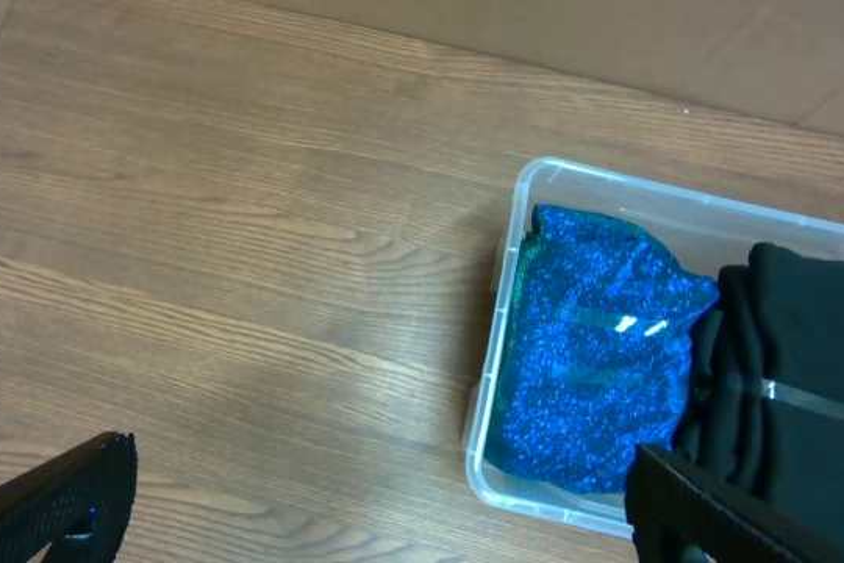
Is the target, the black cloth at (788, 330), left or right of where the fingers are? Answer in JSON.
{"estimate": "right"}

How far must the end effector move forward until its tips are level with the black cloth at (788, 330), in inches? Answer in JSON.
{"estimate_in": 10.1}

